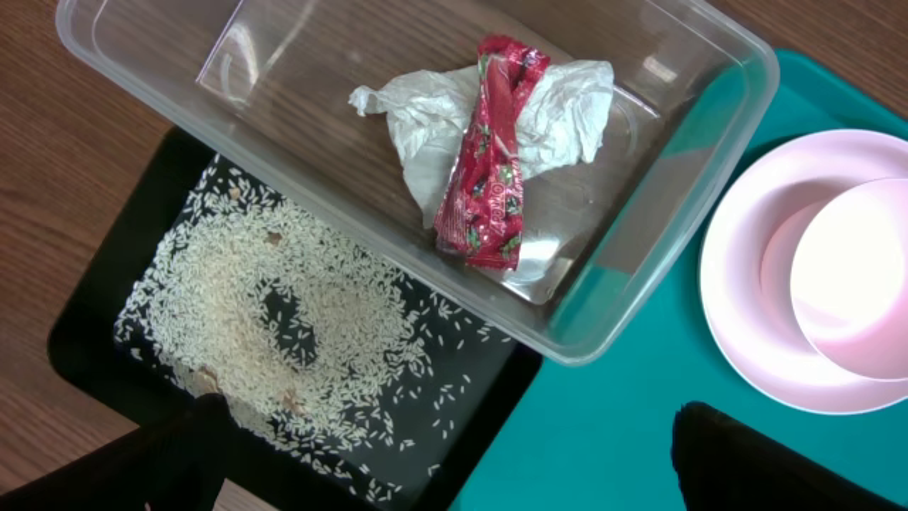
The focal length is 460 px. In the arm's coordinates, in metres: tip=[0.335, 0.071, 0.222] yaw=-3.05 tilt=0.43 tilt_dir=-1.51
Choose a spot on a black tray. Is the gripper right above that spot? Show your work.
Black tray: pixel (95, 366)
Going straight down, the gripper lands at: (449, 298)
Gap right in the image ≈ -0.238 m
Gap up in the image ≈ -0.048 m
Image right, in the arm's axes = (cos(yaw), sin(yaw)) = (cos(-3.05), sin(-3.05)) = (-0.996, -0.091)
Image up, in the arm's axes = (-sin(yaw), cos(yaw)) = (0.091, -0.996)
Move = gap right * image right + gap up * image up = -0.238 * (-0.996, -0.091) + (-0.048) * (0.091, -0.996) = (0.233, 0.069) m
Goal = tip + move = (0.335, 0.071) + (0.233, 0.069) = (0.568, 0.140) m
Length of the move = sqrt(0.233^2 + 0.069^2) = 0.243 m
Lined up (within 0.02 m)? 0.243 >= 0.02, so no
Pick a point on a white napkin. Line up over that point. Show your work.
White napkin: pixel (427, 100)
Going straight down, the gripper lands at: (449, 298)
Gap right in the image ≈ -0.014 m
Gap up in the image ≈ 0.118 m
Image right, in the arm's axes = (cos(yaw), sin(yaw)) = (cos(-3.05), sin(-3.05)) = (-0.996, -0.091)
Image up, in the arm's axes = (-sin(yaw), cos(yaw)) = (0.091, -0.996)
Move = gap right * image right + gap up * image up = -0.014 * (-0.996, -0.091) + 0.118 * (0.091, -0.996) = (0.025, -0.116) m
Goal = tip + move = (0.335, 0.071) + (0.025, -0.116) = (0.360, -0.045) m
Length of the move = sqrt(0.025^2 + (-0.116)^2) = 0.119 m
Already lined up (within 0.02 m)? 0.119 >= 0.02, so no
